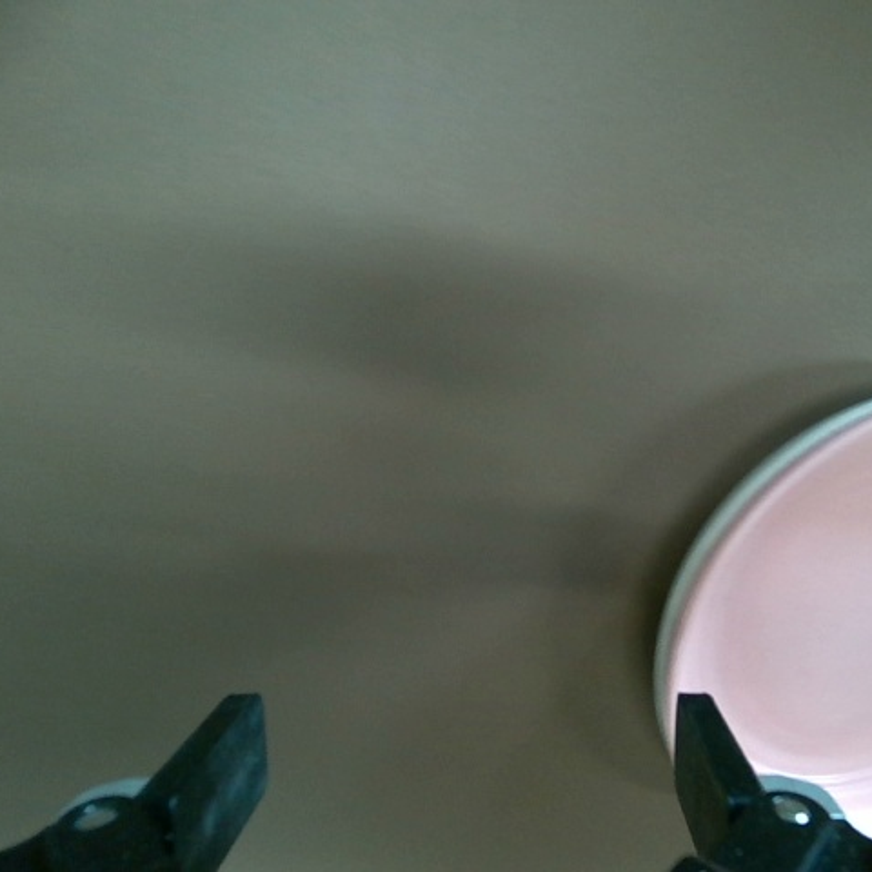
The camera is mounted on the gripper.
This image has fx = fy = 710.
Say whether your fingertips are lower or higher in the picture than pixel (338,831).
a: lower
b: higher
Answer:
b: higher
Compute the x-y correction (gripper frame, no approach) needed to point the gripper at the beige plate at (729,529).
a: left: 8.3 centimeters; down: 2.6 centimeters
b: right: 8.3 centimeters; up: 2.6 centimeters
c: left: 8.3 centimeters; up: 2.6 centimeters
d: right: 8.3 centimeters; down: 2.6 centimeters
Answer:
b: right: 8.3 centimeters; up: 2.6 centimeters
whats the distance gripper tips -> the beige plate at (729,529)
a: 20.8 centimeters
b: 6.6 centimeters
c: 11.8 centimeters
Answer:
c: 11.8 centimeters
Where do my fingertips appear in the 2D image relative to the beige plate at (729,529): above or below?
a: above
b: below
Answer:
b: below
